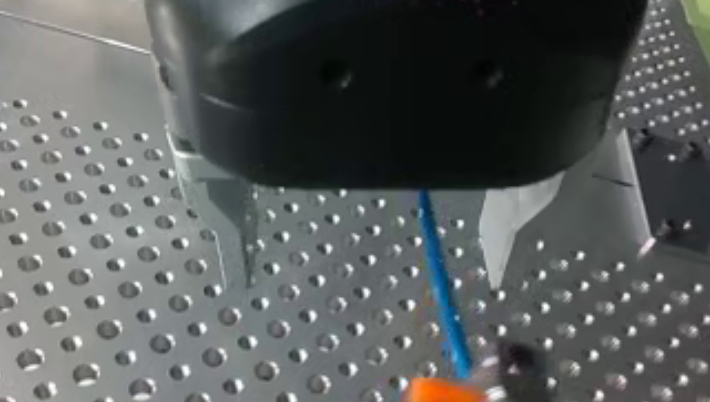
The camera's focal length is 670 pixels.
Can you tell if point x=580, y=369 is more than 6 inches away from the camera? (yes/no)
yes
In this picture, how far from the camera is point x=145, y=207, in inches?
11.5
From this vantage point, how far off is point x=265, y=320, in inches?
10.4
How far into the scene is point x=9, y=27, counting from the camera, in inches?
14.4
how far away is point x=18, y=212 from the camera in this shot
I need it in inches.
10.8
